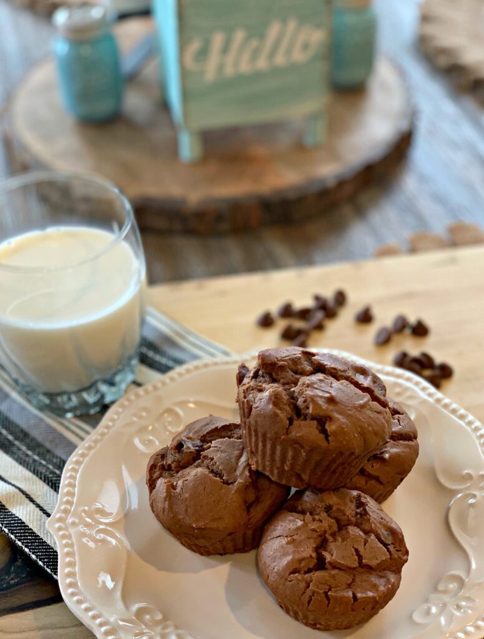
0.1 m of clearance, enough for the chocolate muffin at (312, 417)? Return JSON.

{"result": true}

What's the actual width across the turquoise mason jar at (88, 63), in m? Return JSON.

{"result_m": 0.051}

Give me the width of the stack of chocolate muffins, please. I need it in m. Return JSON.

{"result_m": 0.126}

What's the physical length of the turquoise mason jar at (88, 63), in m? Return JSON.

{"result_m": 0.096}

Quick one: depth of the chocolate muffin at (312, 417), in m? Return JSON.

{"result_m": 0.498}

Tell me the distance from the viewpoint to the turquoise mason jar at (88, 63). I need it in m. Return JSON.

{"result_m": 0.913}

